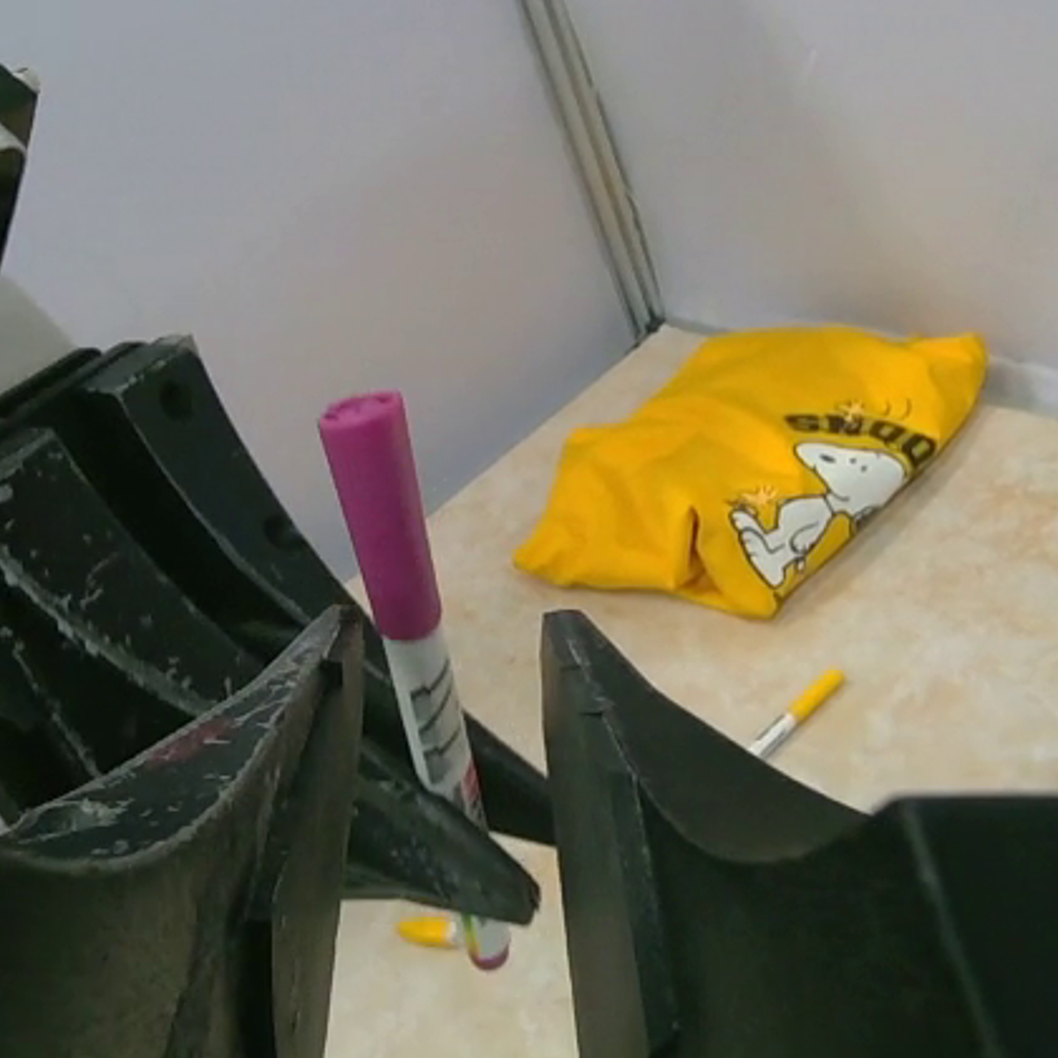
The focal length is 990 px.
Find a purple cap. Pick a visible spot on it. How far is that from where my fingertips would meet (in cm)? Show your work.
Where the fingertips would meet: at (456, 621), depth: about 14.9 cm
Purple cap: at (361, 429), depth: about 13.3 cm
Forward = object depth - fingertip depth = 13.3 - 14.9 = -1.6 cm
Right of the fingertips: about -1.2 cm
Down from the fingertips: about -2.8 cm
Total distance = sqrt(forward^2 + right^2 + down^2) = sqrt((-1.6)^2 + (-1.2)^2 + (-2.8)^2) = 3.4 cm
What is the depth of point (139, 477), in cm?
18.7
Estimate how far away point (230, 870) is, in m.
0.068
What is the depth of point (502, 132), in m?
0.914
